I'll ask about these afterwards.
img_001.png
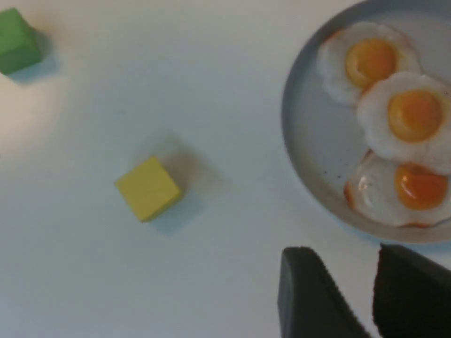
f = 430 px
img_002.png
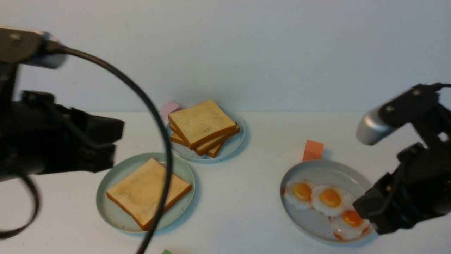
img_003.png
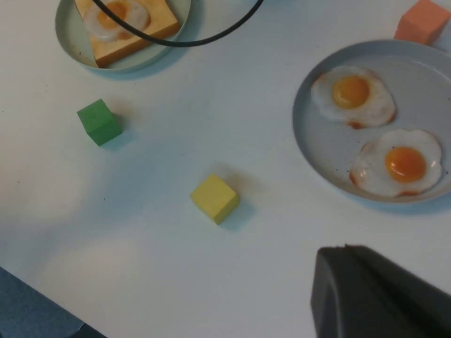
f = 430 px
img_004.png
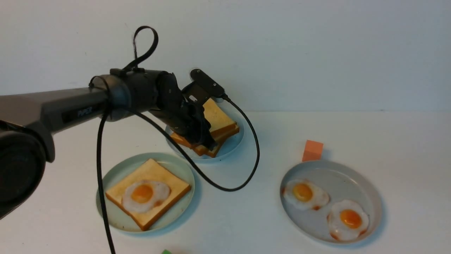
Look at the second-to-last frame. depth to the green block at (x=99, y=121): 485 mm
